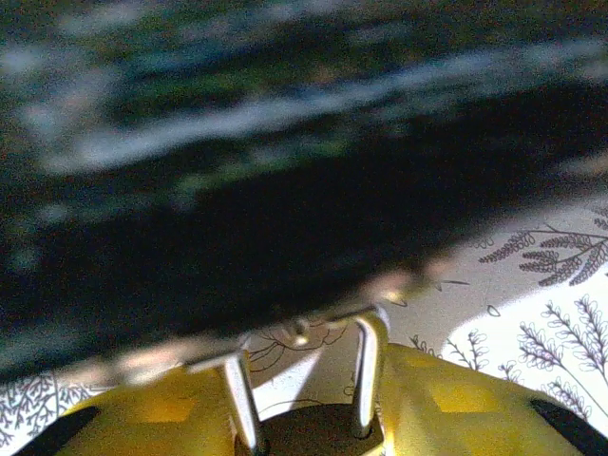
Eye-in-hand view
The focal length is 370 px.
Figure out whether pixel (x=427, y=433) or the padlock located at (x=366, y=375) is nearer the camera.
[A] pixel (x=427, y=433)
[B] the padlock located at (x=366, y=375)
A
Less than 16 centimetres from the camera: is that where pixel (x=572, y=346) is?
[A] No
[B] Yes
B
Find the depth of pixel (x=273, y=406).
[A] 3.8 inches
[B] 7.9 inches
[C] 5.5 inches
A
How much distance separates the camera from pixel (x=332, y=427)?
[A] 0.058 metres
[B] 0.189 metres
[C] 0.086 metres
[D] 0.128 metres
C
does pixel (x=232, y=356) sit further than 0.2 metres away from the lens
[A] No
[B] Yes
A
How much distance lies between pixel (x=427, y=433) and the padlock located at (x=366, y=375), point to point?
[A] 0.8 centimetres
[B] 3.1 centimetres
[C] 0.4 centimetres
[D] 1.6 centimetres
B
